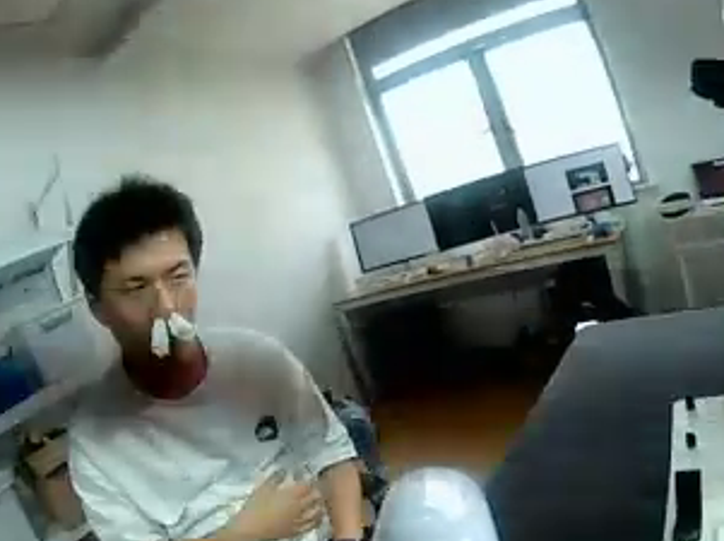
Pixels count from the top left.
[request] What's the camera's distance to the surface at (304, 42)? Give it in m.
[reply] 3.32
[request] What's the camera's distance to the surface at (501, 287)? Give it in m.
[reply] 3.15
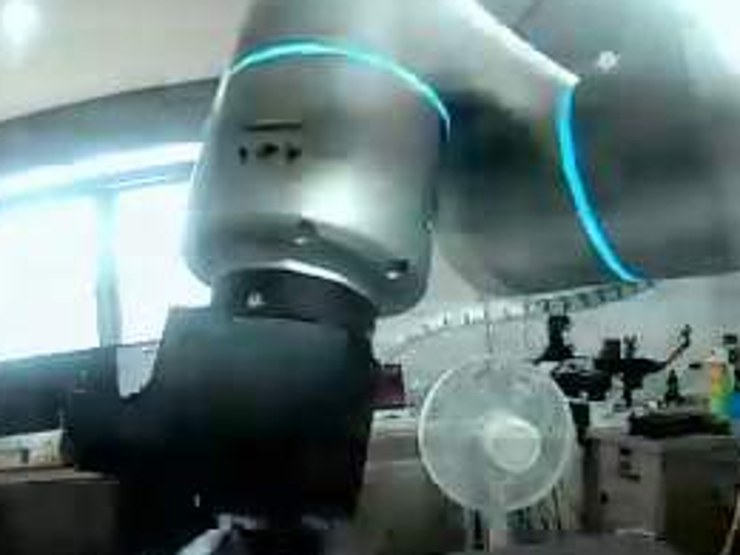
[request] What's the camera's distance to the surface at (98, 64)? Give it in m.
[reply] 2.60
[request] What's the camera's distance to the surface at (274, 55)? Give it in m.
[reply] 0.21
